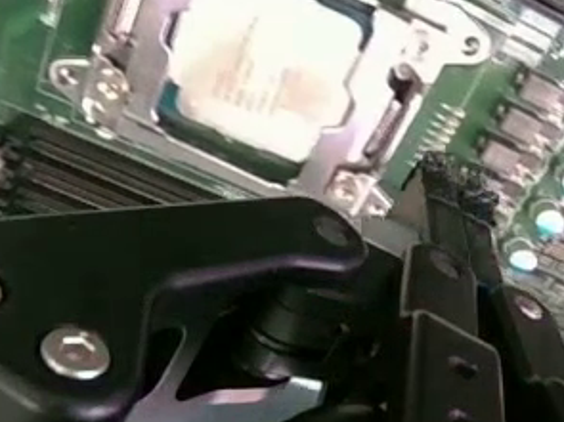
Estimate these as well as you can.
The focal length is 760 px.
1. In this image, which is closer: pixel (x=41, y=119) or pixel (x=96, y=380)? Tell me briefly.
pixel (x=96, y=380)
2. In this image, which is closer: pixel (x=467, y=98) or pixel (x=203, y=207)? Tell me briefly.
pixel (x=203, y=207)
3. In this image, which is closer: pixel (x=551, y=14) or pixel (x=530, y=275)? Tell me briefly.
pixel (x=551, y=14)
4. Pixel (x=194, y=134) is how far from the camera? Tell me briefly.
Pixel (x=194, y=134) sits about 21.7 centimeters away.
